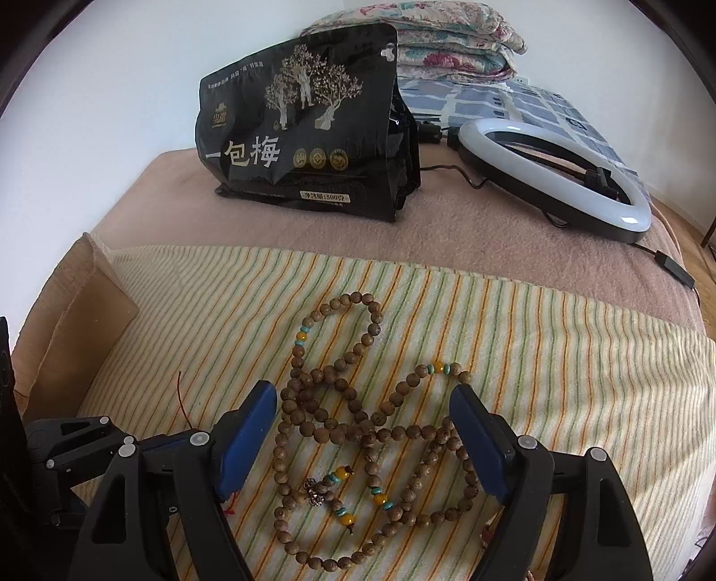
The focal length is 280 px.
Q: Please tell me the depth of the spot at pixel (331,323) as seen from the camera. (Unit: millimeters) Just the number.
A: 154
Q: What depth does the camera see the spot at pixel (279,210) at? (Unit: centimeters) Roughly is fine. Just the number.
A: 23
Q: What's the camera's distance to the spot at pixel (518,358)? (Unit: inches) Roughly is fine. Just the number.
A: 5
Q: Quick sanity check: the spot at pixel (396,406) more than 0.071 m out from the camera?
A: yes
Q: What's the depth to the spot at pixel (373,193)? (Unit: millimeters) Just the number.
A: 185
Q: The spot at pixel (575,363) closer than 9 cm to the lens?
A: no
